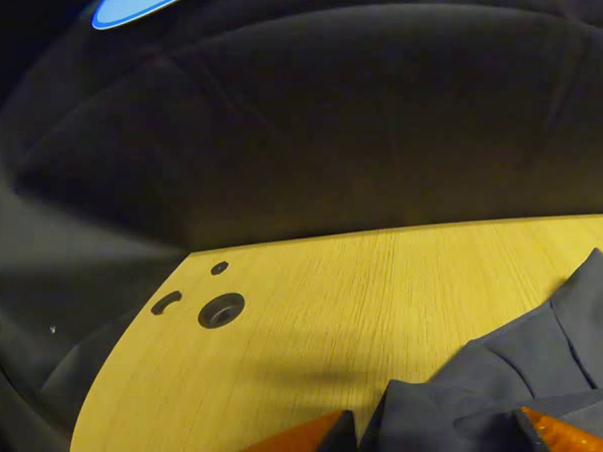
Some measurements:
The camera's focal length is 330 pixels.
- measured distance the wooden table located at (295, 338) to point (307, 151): 0.180 meters.
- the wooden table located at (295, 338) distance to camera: 0.240 meters.
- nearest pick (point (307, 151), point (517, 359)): Point (517, 359).
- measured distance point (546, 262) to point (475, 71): 0.199 meters.
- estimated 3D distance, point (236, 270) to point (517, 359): 0.300 meters.
